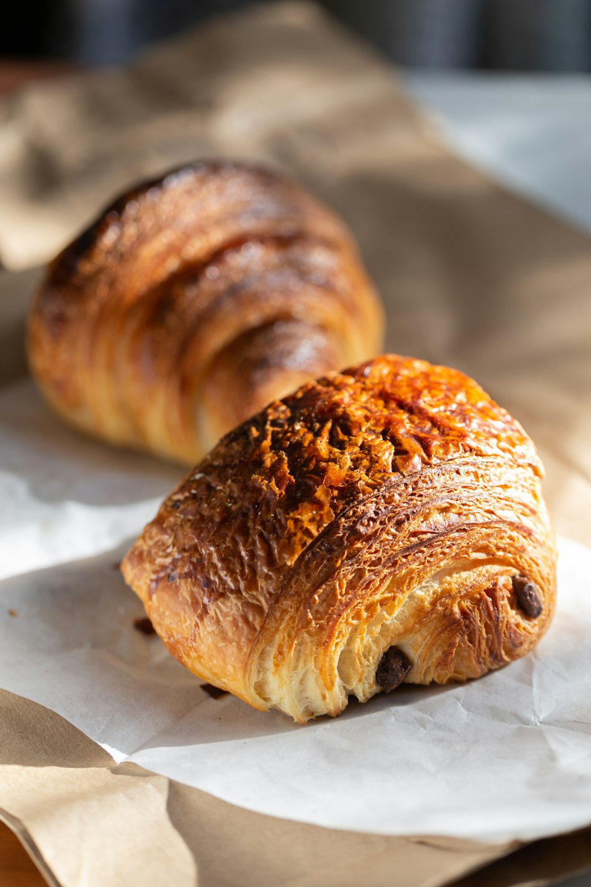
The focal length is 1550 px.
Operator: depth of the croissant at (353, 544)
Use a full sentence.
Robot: The distance from the camera to the croissant at (353, 544) comes out to 15.0 in.
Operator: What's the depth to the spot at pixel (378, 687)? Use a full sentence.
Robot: Measured from the camera, the spot at pixel (378, 687) is 15.6 in away.
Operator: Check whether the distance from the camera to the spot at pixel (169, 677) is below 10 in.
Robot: nope
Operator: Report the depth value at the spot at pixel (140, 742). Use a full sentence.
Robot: The distance between the lens and the spot at pixel (140, 742) is 15.6 in.
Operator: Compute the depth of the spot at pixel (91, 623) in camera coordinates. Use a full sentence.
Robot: The scene depth at the spot at pixel (91, 623) is 17.5 in.
